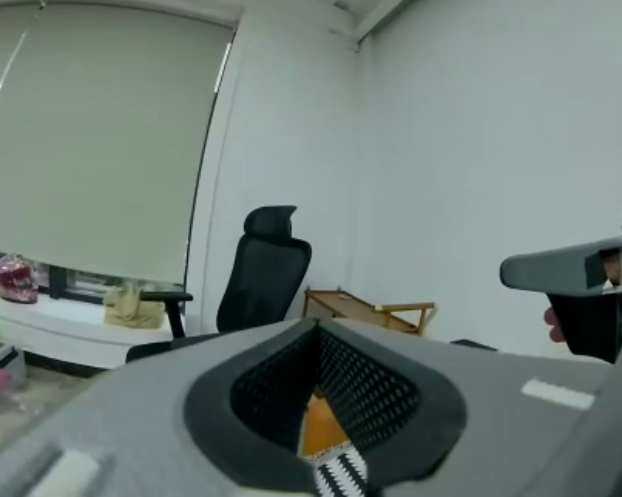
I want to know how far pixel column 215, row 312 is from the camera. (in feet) 4.4
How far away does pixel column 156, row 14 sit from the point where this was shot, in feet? 3.2
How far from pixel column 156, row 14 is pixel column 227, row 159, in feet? 4.4
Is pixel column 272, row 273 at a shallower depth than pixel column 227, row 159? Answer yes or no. Yes
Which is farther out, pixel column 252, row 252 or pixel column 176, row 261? pixel column 176, row 261
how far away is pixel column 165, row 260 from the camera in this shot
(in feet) 4.4
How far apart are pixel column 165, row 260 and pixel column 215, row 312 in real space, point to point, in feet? 1.5
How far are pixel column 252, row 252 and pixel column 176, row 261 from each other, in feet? 2.0
